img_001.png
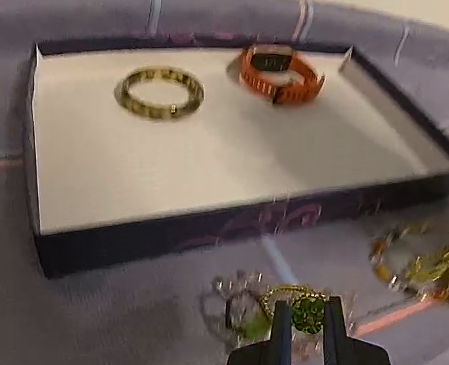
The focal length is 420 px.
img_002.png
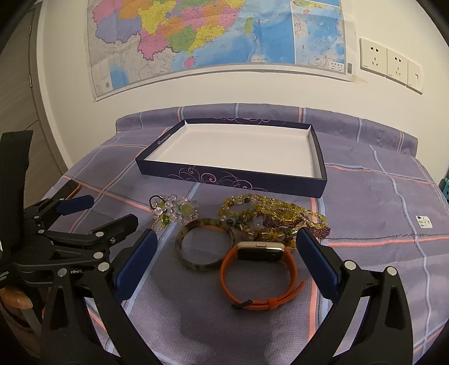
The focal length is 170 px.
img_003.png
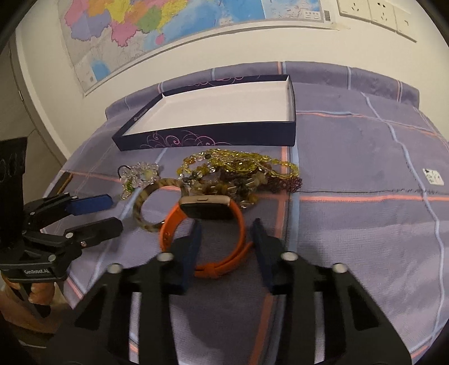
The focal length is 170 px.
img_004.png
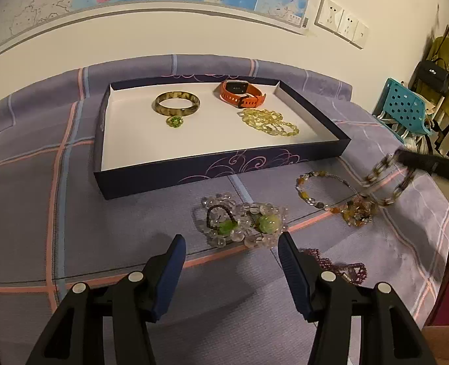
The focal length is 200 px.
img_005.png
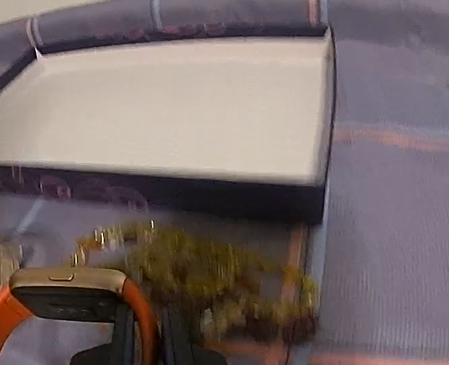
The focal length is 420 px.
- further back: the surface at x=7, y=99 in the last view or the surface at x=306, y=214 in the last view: the surface at x=7, y=99 in the last view
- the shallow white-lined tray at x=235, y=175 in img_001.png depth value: 259 millimeters
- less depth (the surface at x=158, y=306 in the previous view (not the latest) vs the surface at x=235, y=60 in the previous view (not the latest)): the surface at x=158, y=306 in the previous view (not the latest)
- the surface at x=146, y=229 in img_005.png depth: 224 millimeters
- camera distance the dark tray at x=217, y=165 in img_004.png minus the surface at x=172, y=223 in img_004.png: 26 millimeters
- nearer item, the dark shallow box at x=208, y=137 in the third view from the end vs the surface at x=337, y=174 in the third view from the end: the surface at x=337, y=174 in the third view from the end
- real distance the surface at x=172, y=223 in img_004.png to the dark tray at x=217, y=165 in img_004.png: 61 millimeters
